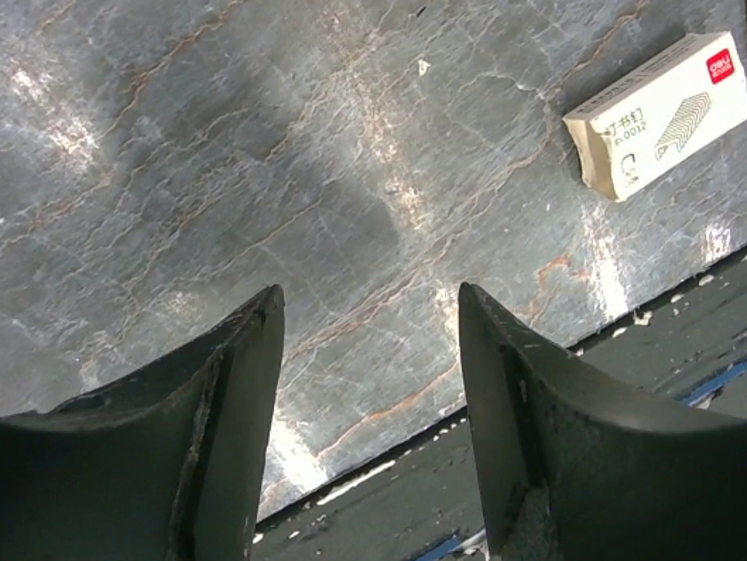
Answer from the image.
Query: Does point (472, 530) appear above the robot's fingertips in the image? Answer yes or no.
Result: no
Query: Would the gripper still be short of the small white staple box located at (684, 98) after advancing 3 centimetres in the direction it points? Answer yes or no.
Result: yes
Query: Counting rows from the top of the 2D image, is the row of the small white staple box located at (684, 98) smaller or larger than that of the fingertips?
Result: smaller
